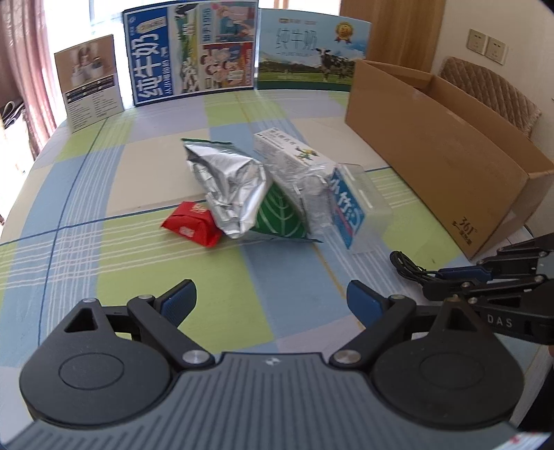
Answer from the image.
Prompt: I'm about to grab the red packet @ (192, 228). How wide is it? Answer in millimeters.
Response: Close to 37 millimeters.

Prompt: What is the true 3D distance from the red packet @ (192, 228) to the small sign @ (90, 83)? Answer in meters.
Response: Approximately 0.415 meters.

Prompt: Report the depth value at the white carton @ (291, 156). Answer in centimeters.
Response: It's 31.2 centimeters away.

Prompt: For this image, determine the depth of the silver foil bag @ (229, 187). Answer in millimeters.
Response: About 261 millimeters.

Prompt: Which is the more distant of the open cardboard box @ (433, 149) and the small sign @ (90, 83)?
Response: The small sign is further.

